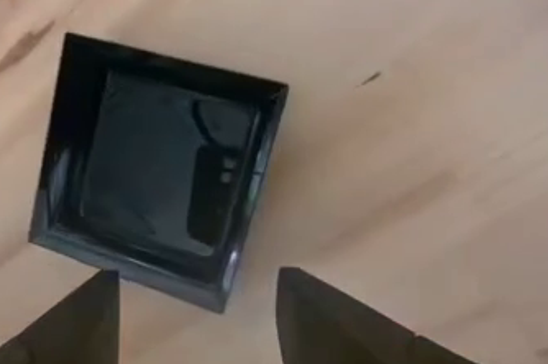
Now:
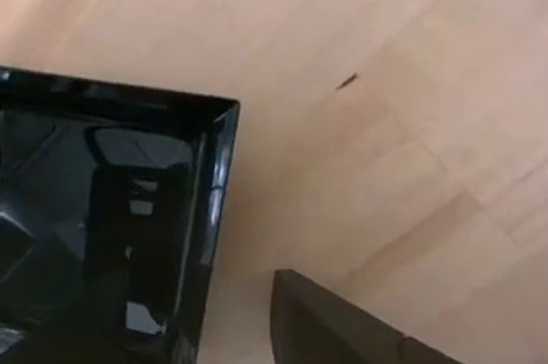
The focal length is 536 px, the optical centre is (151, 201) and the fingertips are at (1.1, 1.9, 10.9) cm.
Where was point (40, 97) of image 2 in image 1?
[139, 68]
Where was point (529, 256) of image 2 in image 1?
[492, 221]
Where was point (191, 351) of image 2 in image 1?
[232, 268]
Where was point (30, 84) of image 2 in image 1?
[135, 58]
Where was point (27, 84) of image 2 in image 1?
[132, 58]
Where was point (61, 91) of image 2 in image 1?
[157, 65]
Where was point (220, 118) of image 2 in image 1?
[273, 97]
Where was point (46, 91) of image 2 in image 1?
[146, 64]
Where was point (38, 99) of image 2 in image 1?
[138, 69]
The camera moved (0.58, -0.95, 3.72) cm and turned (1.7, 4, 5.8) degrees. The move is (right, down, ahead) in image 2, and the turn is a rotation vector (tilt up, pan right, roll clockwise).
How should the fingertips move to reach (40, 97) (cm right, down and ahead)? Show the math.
Match in image 1: (139, 68)
Lens distortion: small
Without the rotation = (139, 68) rotated by (-1.7, -4, -5.8) degrees = (89, 88)
Disparity in x = 89 - 40 = 49 px
Pixels from centre = 89 - 151 = -62 px
Depth = (focal length * move right - pixels from centre * move ahead) / disparity = (536 * 0.58 - (-62) * 3.72) / 49 = (310.88 - (-230.64)) / 49 = 541.52 / 49 = 11.1 cm
Right of the camera = (x - centre x) * depth / focal length = (40 - 151) * 11.1 / 536 = -2.3 cm
Down from the camera = (y - centre y) * depth / focal length = (97 - 201) * 11.1 / 536 = -2.2 cm
From the fingertips = (right, down, depth) - fingertips = (-2.3, -2.2, 11.1) - (1.1, 1.9, 10.9) = (-3.4, -4.1, 0.2) cm
Is that point where the fingertips would close? no
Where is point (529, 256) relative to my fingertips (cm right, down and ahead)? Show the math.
Match in image 1: (492, 221)
Lens distortion: small
Without the rotation = (492, 221) rotated by (-1.7, -4, -5.8) degrees = (443, 204)
Disparity in x = 443 - 529 = -86 px
Pixels from centre = 443 - 151 = 292 px
Depth = (focal length * move right - pixels from centre * move ahead) / disparity = (536 * 0.58 - 292 * 3.72) / (-86) = (310.88 - 1086.24) / (-86) = -775.36 / (-86) = 9.0 cm
Right of the camera = (x - centre x) * depth / focal length = (529 - 151) * 9.0 / 536 = 6.3 cm
Down from the camera = (y - centre y) * depth / focal length = (256 - 201) * 9.0 / 536 = 0.9 cm
From the fingertips = (right, down, depth) - fingertips = (6.3, 0.9, 9.0) - (1.1, 1.9, 10.9) = (5.2, -1.0, -1.9) cm
Is that point where the fingertips would close? no
